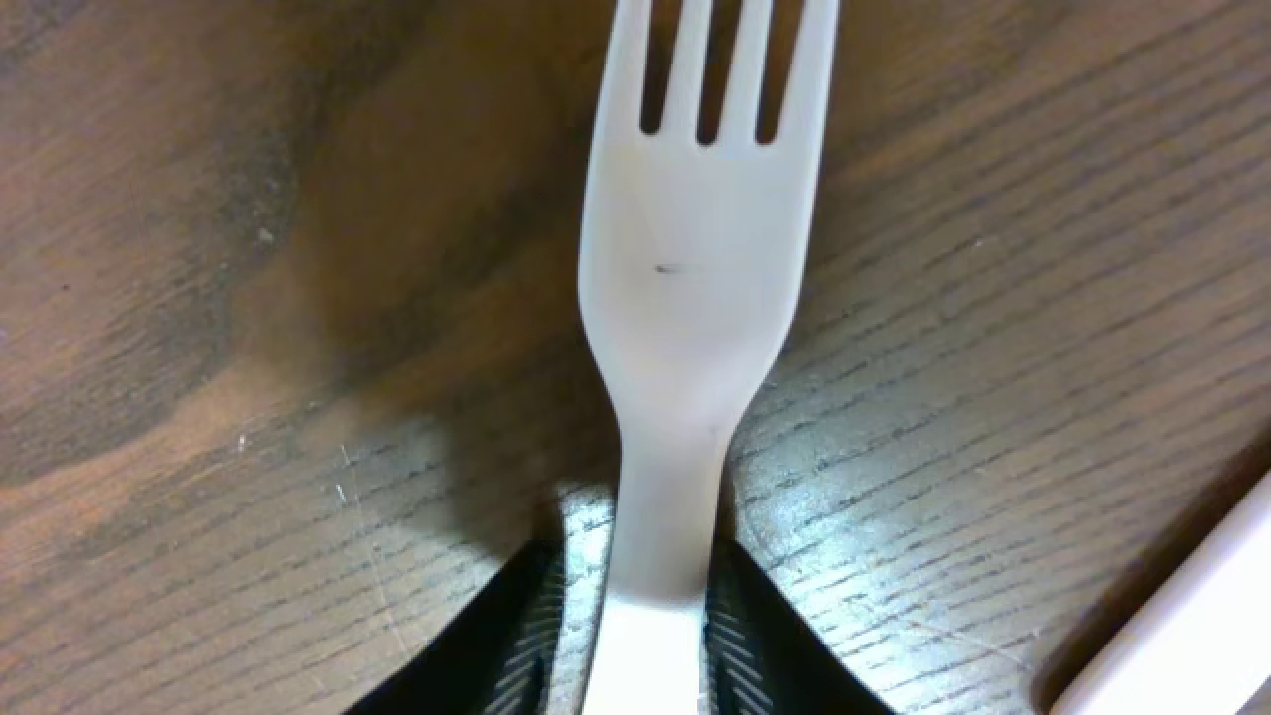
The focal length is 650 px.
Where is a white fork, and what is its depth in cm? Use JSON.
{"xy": [700, 209], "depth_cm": 7.4}
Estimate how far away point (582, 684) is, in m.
0.11
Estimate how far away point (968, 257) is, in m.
0.08
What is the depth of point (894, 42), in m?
0.07
